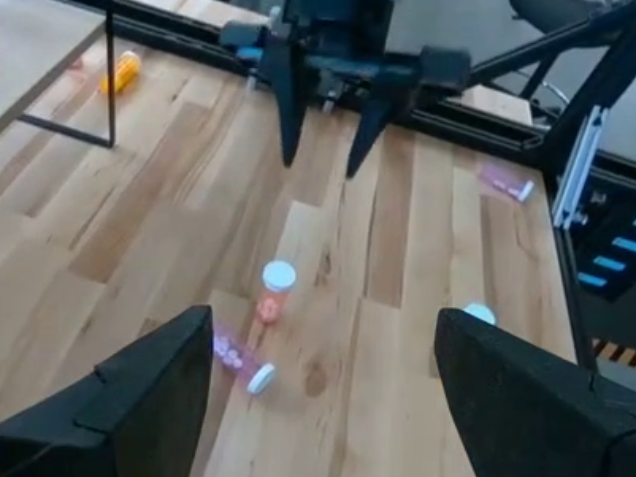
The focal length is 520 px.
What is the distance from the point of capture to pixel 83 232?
1.542 feet

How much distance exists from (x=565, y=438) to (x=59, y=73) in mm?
431

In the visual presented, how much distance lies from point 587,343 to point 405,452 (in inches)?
9.79

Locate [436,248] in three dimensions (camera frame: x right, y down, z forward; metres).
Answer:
(0.130, 0.010, 0.576)

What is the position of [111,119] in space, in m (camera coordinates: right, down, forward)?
(-0.217, -0.125, 0.527)

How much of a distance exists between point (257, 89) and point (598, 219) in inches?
20.24

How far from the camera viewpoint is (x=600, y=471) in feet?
0.21

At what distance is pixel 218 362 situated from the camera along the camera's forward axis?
42.2 cm

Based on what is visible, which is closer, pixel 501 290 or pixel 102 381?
pixel 102 381

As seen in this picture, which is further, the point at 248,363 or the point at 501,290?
the point at 501,290

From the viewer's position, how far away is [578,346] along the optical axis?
20.98 inches

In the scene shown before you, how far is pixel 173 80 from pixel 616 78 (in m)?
0.54

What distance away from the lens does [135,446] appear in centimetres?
6.1

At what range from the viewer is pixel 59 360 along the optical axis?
38.8 centimetres

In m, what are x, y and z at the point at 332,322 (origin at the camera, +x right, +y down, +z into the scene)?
(0.012, 0.078, 0.477)

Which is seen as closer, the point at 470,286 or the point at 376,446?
the point at 376,446

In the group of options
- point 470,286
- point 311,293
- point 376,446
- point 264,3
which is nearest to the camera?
point 376,446

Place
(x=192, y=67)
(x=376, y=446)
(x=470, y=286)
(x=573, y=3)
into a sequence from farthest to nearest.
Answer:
(x=573, y=3) → (x=192, y=67) → (x=470, y=286) → (x=376, y=446)

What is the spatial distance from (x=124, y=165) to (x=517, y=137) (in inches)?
20.83

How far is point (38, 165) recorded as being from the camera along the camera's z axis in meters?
0.51

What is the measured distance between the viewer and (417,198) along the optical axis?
623 millimetres

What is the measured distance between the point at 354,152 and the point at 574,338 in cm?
32.2

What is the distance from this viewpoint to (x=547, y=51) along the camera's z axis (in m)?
0.61
